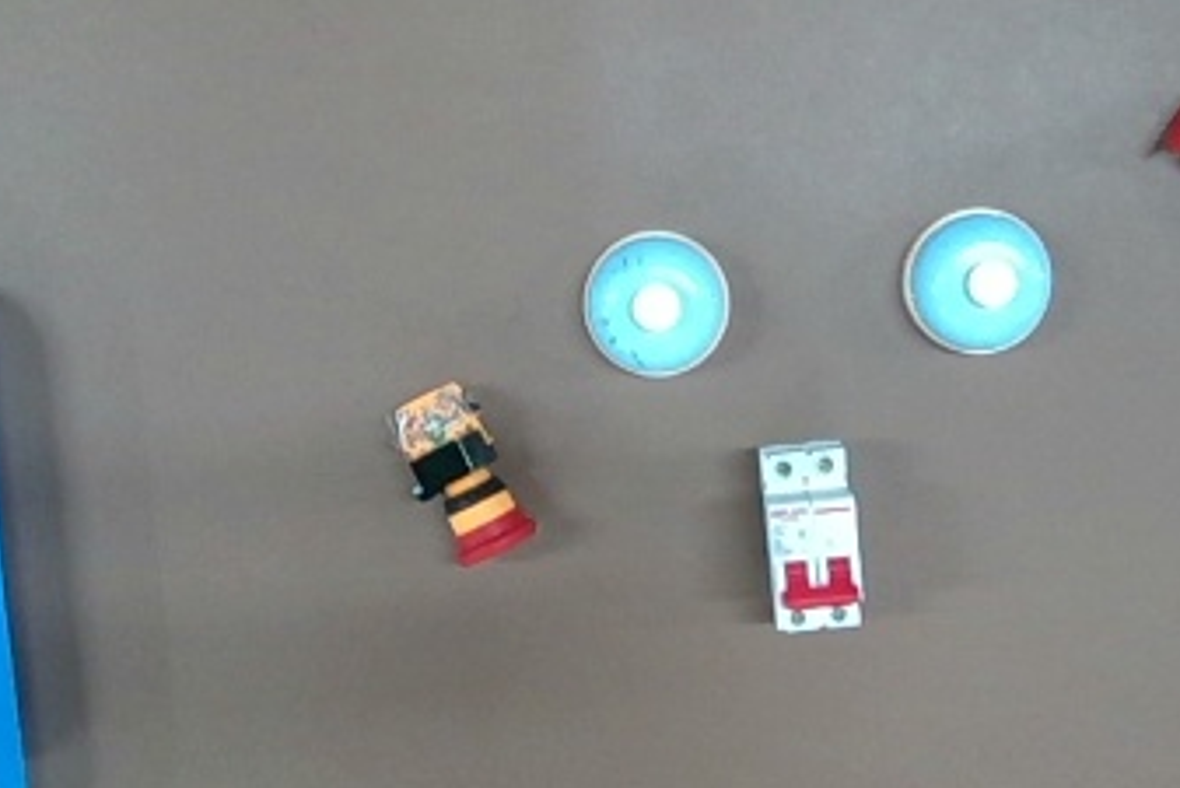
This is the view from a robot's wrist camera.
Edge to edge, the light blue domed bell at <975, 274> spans six centimetres.
